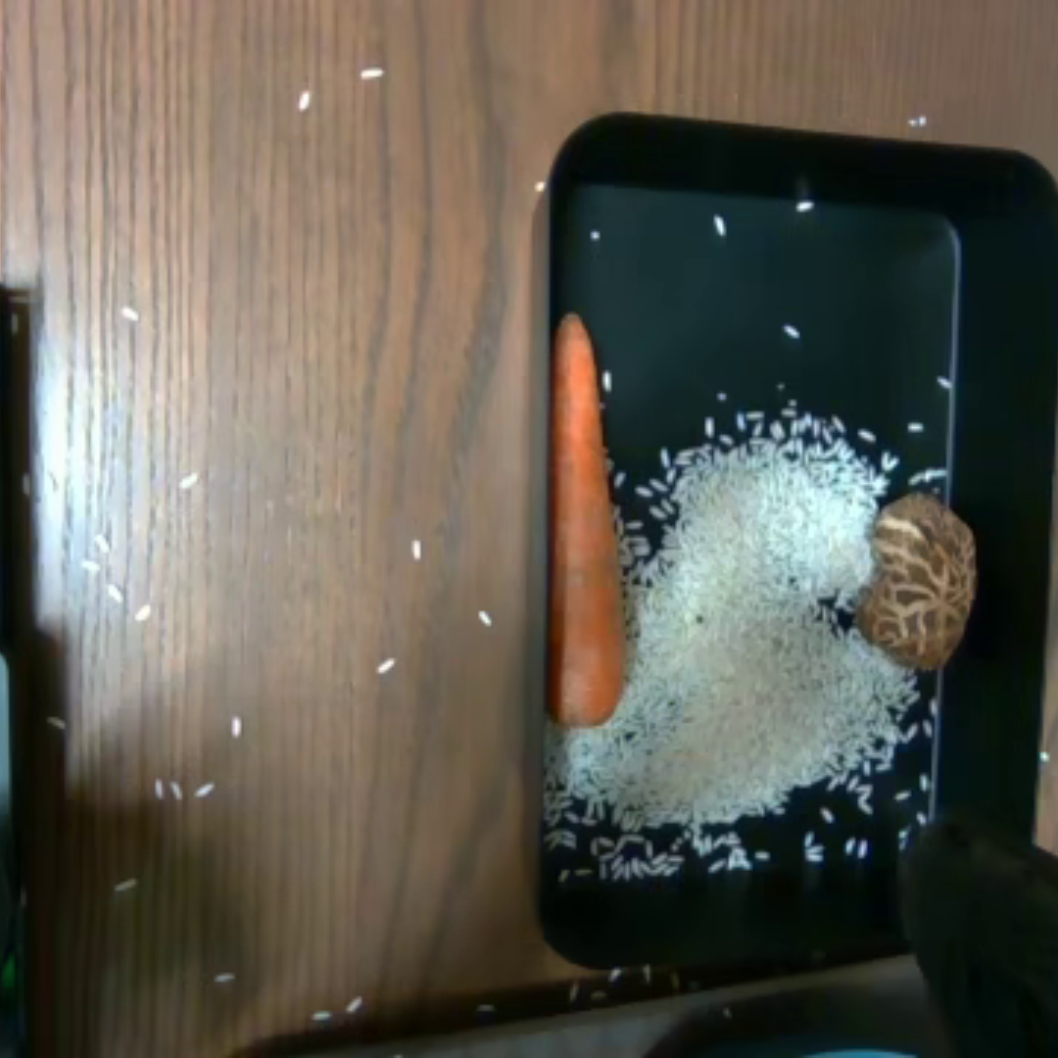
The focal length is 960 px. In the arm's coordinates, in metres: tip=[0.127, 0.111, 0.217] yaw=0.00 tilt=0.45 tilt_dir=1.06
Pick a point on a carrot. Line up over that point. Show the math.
Carrot: at (583, 553)
Going straight down, the gripper lands at: (295, 585)
Offset right in the image: about 0.090 m
Offset up in the image: about 0.012 m
Image right, in the arm's axes = (cos(yaw), sin(yaw)) = (cos(0.00), sin(0.00)) = (1.000, 0.000)
Image up, in the arm's axes = (-sin(yaw), cos(yaw)) = (0.000, 1.000)
Move = offset right * image right + offset up * image up = 0.090 * (1.000, 0.000) + 0.012 * (0.000, 1.000) = (0.090, 0.012) m
New position = tip + move = (0.127, 0.111) + (0.090, 0.012) = (0.217, 0.123) m
Length of the move = sqrt(0.090^2 + 0.012^2) = 0.091 m
Lined up to begin with (within 0.02 m)? 0.091 >= 0.02, so no
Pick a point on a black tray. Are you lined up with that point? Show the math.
Black tray: at (909, 277)
Going straight down, the gripper lands at: (295, 585)
Offset right in the image: about 0.225 m
Offset up in the image: about 0.112 m
Image right, in the arm's axes = (cos(yaw), sin(yaw)) = (cos(0.00), sin(0.00)) = (1.000, 0.000)
Image up, in the arm's axes = (-sin(yaw), cos(yaw)) = (0.000, 1.000)
Move = offset right * image right + offset up * image up = 0.225 * (1.000, 0.000) + 0.112 * (0.000, 1.000) = (0.225, 0.112) m
New position = tip + move = (0.127, 0.111) + (0.225, 0.112) = (0.352, 0.223) m
Length of the move = sqrt(0.225^2 + 0.112^2) = 0.251 m
Lined up (within 0.02 m)? 0.251 >= 0.02, so no
